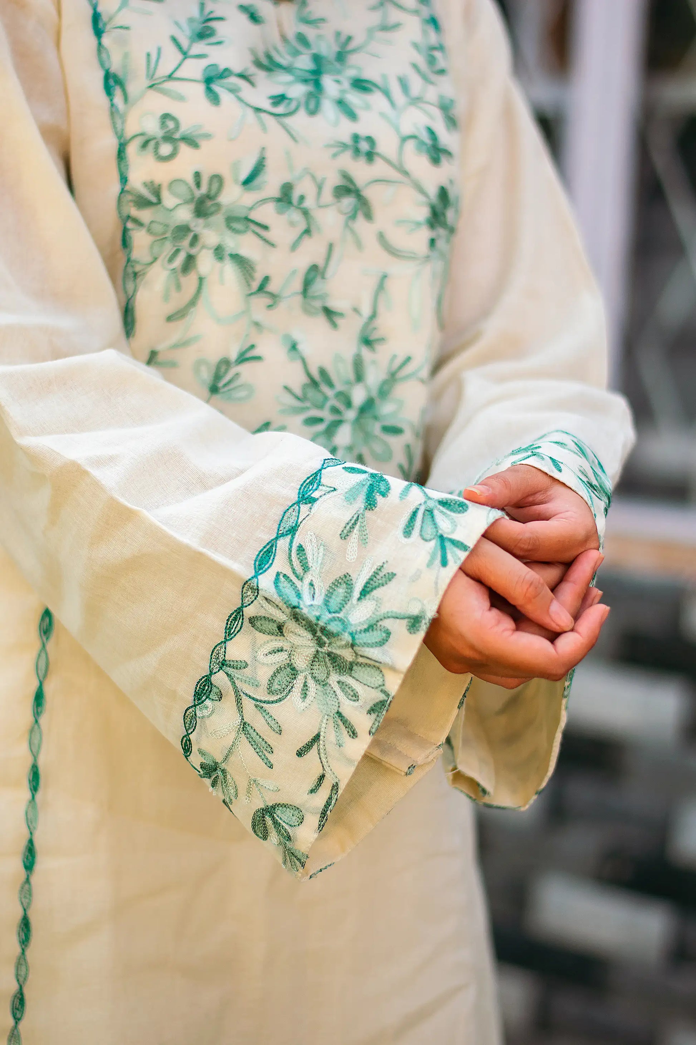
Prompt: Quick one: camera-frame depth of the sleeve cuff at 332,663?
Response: 625 mm

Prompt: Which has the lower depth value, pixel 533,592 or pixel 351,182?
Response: pixel 533,592

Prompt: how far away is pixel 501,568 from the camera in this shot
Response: 629 mm

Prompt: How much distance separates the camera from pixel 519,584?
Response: 628 mm

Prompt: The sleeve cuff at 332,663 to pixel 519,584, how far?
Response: 116 mm

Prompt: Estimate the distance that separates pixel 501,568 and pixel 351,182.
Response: 373 mm

